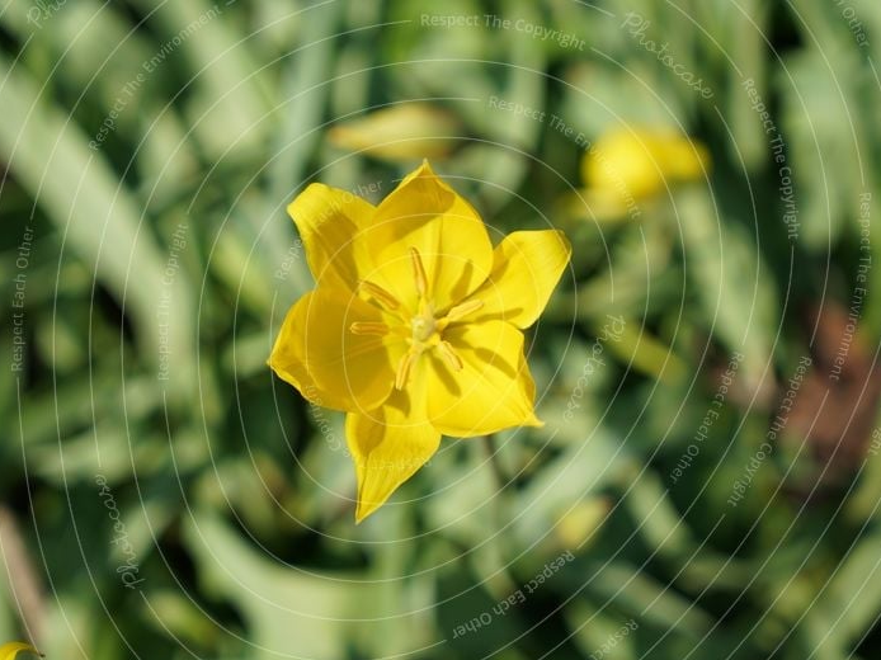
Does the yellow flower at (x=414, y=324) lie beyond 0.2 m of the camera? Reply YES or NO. YES.
